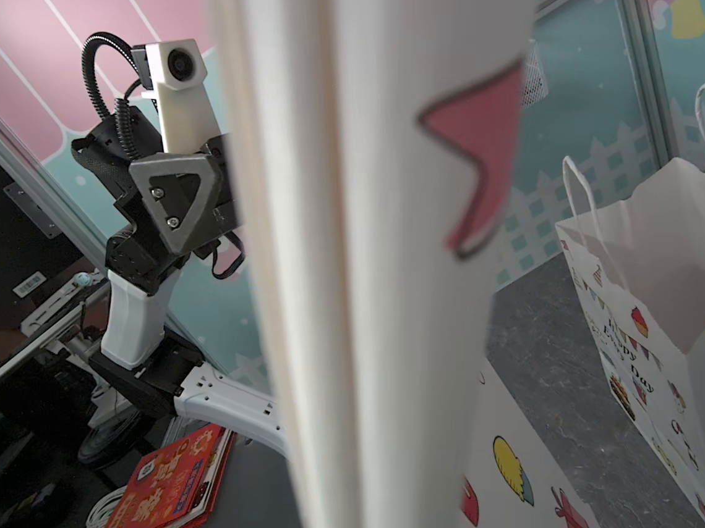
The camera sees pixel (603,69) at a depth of 73.1 centimetres.
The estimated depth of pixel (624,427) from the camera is 50.3 centimetres.
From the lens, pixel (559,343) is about 65.8 centimetres away.
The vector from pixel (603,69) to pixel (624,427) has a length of 59.4 centimetres.
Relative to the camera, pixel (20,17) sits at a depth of 65.7 centimetres.
